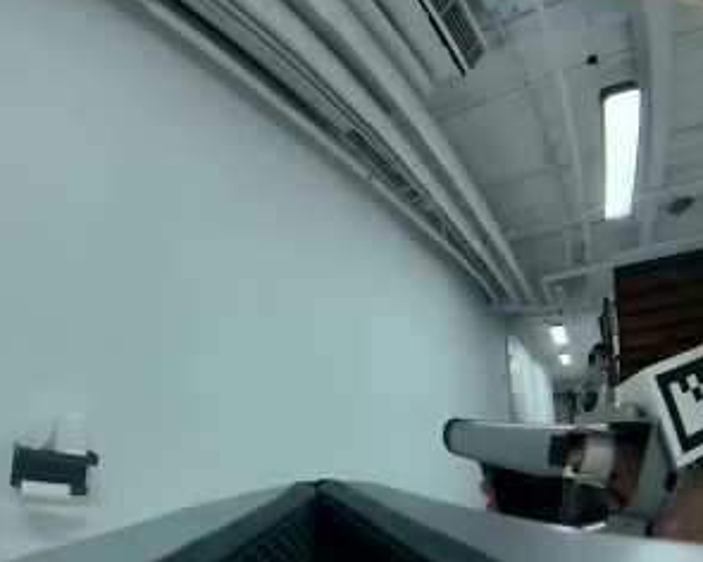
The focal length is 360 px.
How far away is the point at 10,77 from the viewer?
2.120ft

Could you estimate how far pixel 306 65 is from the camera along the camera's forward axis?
1.460 meters

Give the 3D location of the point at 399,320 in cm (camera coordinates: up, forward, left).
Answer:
(-23.0, 211.9, -28.4)

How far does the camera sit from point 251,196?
1.331 meters

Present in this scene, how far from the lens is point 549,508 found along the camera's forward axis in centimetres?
21.8

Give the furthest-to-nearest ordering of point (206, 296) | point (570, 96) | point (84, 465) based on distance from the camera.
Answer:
point (570, 96)
point (206, 296)
point (84, 465)

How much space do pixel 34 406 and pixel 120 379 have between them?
0.221 meters

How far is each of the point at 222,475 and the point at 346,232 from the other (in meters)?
1.287

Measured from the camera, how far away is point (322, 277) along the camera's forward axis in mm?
1594

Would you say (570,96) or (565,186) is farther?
(565,186)

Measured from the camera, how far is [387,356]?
1.914 meters

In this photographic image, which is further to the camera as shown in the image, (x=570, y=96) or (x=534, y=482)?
(x=570, y=96)

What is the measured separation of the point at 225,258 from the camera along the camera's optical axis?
115.8 centimetres

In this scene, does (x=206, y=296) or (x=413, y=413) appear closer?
(x=206, y=296)

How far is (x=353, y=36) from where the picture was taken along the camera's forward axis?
1235 millimetres

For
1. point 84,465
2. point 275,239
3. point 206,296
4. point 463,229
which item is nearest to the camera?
point 84,465

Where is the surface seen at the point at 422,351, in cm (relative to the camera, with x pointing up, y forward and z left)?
(-45.2, 230.9, -47.0)

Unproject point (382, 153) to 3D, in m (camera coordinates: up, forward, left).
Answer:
(0.708, 1.972, -0.179)

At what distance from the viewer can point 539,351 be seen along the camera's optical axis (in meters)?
5.372

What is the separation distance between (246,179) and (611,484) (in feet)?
4.513

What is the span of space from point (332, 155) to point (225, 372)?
1.326m

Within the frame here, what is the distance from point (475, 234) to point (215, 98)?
6.498 ft

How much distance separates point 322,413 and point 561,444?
51.00 inches
